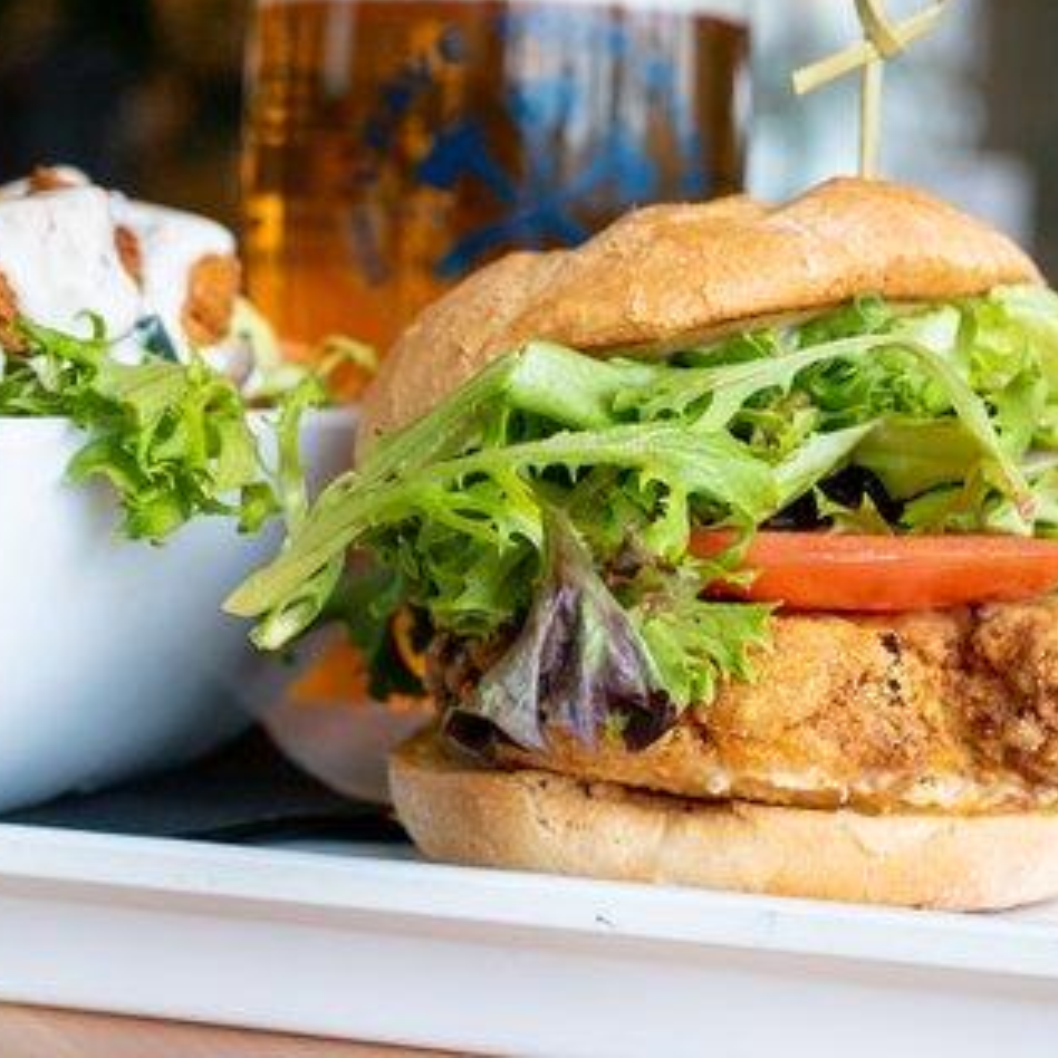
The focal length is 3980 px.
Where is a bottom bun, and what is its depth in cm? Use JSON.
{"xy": [751, 838], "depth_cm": 54.9}
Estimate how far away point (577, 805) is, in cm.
55.0
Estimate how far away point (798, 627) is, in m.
0.56
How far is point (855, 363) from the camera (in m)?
0.58
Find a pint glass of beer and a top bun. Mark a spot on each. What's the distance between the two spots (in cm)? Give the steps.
Pint glass of beer: at (473, 88), depth ≈ 71.1 cm
Top bun: at (694, 279), depth ≈ 56.2 cm
Offset across the image ≈ 5.1 cm
Depth offset = 71.1 - 56.2 = 14.9 cm
Total distance = √(offset across the image² + depth offset²) = √(5.1² + 14.9²) = 15.7 cm
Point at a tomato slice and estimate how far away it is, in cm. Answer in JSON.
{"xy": [892, 570], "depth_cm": 56.1}
